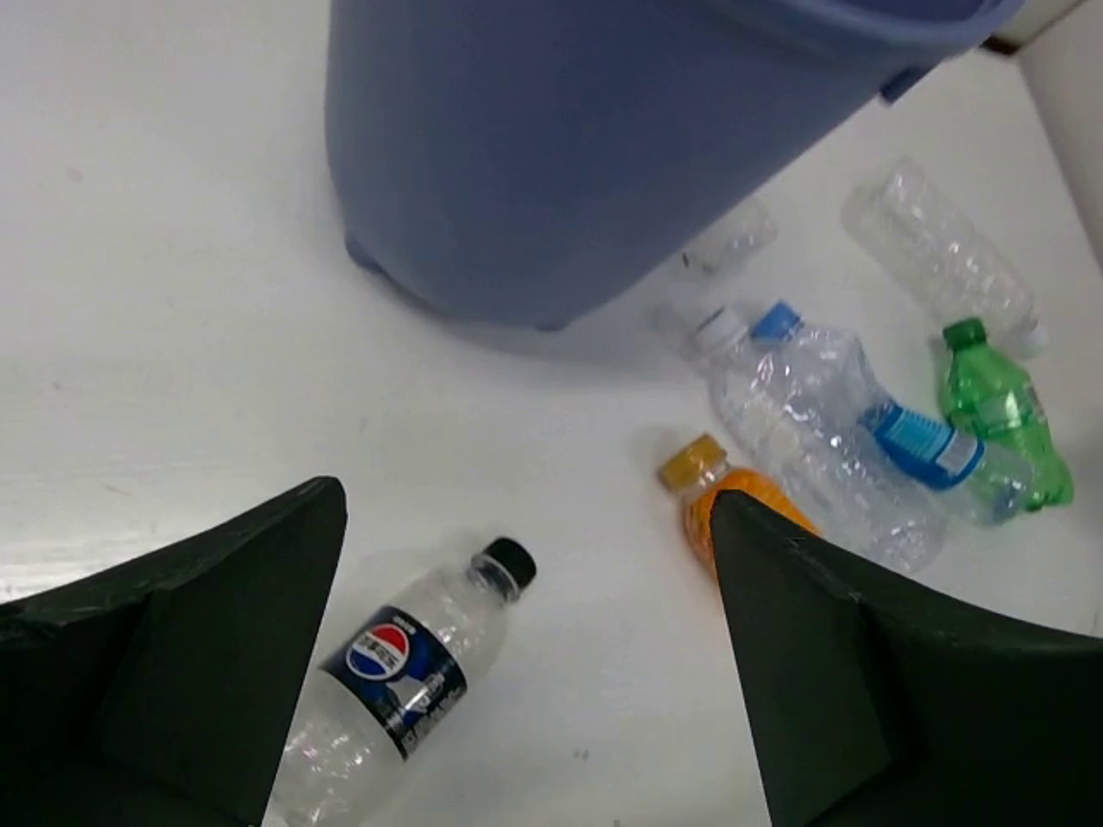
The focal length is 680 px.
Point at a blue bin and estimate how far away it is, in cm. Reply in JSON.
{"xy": [529, 150], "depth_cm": 24.2}
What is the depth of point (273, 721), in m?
0.114
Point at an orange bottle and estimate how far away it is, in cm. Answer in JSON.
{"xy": [698, 472], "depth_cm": 40.6}
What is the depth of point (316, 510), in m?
0.133
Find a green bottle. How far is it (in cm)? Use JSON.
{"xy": [990, 400], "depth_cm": 52.0}
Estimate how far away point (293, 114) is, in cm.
39.9
